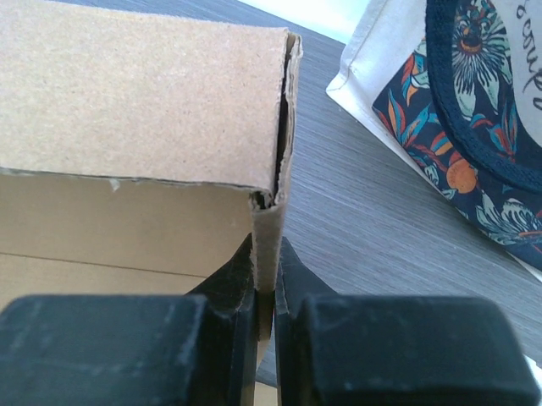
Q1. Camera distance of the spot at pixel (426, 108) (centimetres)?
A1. 26.4

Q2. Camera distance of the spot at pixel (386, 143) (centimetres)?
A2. 32.1

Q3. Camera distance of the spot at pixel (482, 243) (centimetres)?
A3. 28.2

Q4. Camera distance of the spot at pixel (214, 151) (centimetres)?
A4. 7.3

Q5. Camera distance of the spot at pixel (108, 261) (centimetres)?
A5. 22.5

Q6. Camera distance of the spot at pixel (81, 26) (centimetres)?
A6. 8.7

